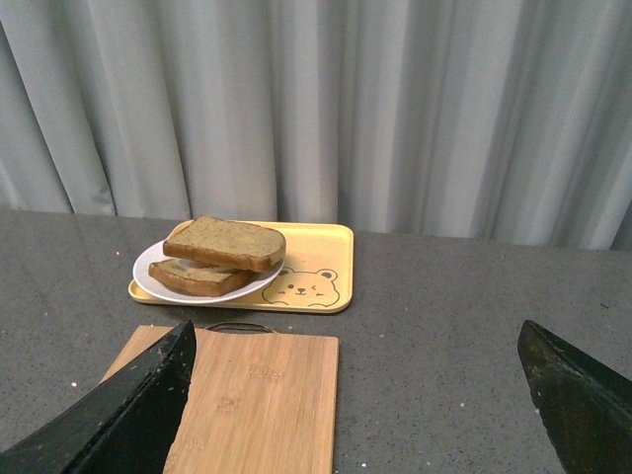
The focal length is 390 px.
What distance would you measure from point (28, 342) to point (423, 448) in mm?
467

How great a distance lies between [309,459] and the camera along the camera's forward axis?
331mm

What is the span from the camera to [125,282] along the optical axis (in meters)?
0.57

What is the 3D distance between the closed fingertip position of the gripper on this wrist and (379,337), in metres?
0.39

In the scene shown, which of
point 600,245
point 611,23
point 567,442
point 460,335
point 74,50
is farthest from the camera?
point 600,245

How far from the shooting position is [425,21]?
556mm

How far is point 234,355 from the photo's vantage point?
16.69 inches

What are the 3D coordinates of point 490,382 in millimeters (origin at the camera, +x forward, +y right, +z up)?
(416, 185, -150)

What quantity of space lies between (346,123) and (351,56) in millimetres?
103

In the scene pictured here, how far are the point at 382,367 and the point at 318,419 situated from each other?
0.345 feet

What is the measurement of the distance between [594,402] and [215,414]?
13.98 inches

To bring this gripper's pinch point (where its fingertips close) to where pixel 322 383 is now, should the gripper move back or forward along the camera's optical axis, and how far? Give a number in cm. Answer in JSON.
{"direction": "forward", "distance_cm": 28.6}

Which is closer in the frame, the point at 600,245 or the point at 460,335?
the point at 460,335

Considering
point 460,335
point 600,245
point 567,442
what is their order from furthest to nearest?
1. point 600,245
2. point 460,335
3. point 567,442

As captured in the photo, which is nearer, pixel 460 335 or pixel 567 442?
pixel 567 442

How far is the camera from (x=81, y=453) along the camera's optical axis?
2.36 inches

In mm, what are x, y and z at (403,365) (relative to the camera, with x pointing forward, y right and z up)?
(437, 97, -138)

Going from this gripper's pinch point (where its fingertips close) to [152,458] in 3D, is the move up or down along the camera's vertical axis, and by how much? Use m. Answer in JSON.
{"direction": "down", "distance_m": 0.022}

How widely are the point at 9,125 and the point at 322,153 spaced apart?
1.782ft

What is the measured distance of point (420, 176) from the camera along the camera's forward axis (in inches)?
27.18

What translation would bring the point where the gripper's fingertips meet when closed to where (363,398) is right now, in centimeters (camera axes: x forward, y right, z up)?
(30.0, 4.0, -13.7)

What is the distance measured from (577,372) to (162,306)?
523 mm

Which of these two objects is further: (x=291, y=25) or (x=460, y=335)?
(x=291, y=25)

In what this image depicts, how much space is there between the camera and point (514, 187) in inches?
26.63

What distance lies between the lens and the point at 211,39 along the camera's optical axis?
0.56 metres

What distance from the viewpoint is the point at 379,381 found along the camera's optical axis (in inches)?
16.49

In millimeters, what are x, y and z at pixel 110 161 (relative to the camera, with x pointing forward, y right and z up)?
(708, -374, 146)
